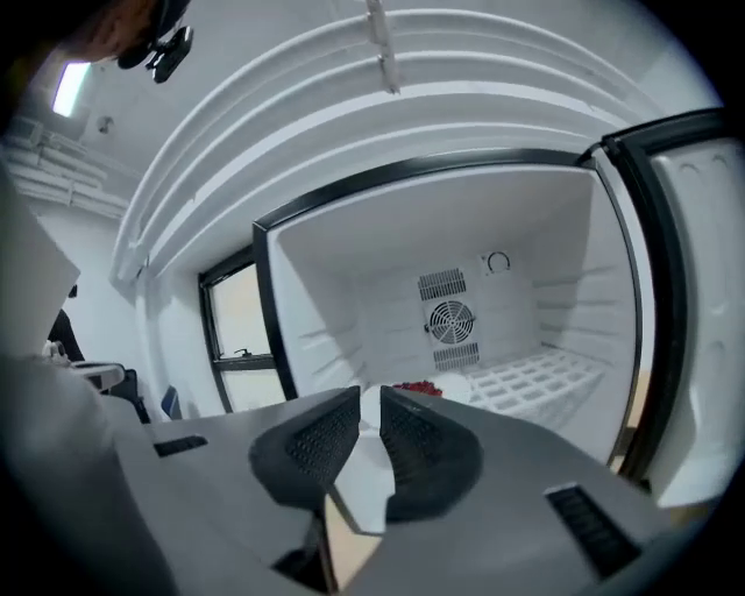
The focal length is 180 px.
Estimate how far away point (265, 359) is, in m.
1.109
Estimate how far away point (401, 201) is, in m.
0.147
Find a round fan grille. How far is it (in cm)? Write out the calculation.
Position in the image: (451, 319)
Edges: (435, 338), (467, 306)
Span in pixels = sqrt((467 - 435)^2 + (338 - 306)^2) = 45 px
Physical span: about 8.4 cm
Depth = focal length * physical span / span in pixels = 180 * 8.4 / 45 = 33.6 cm
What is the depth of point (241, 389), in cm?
121.1
